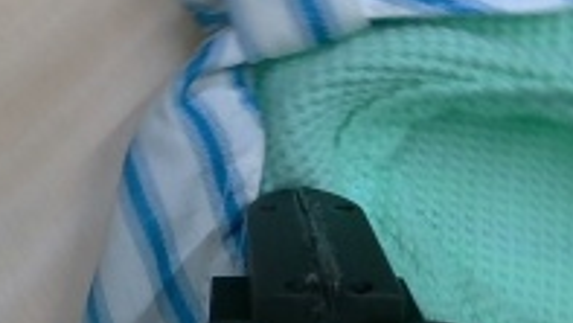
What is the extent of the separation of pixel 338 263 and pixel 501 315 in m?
0.033

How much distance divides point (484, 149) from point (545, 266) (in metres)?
0.021

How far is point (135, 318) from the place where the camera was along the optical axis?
0.292ft

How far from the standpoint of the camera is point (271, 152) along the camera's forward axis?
100 mm

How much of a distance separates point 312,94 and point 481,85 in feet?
0.090

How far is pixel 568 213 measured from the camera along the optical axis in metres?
0.105

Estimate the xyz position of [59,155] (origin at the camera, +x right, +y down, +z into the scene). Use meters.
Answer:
(-0.043, -0.001, 0.117)

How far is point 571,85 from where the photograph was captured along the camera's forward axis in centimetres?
10.6

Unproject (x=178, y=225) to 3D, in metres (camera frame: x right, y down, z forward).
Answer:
(-0.016, 0.010, 0.093)

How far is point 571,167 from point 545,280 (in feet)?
0.067

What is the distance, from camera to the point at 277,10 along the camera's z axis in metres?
0.104

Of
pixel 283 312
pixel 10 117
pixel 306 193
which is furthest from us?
pixel 10 117

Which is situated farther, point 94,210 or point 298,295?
point 94,210

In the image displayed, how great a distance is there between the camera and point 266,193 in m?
0.098

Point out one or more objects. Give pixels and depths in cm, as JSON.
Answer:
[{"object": "green knit", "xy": [530, 190], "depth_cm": 10.6}, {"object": "striped collar", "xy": [210, 146], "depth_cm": 9.7}]

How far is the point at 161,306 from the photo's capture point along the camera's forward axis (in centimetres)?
9.0

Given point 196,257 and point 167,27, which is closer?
point 196,257

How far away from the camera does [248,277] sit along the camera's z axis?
8.7 centimetres
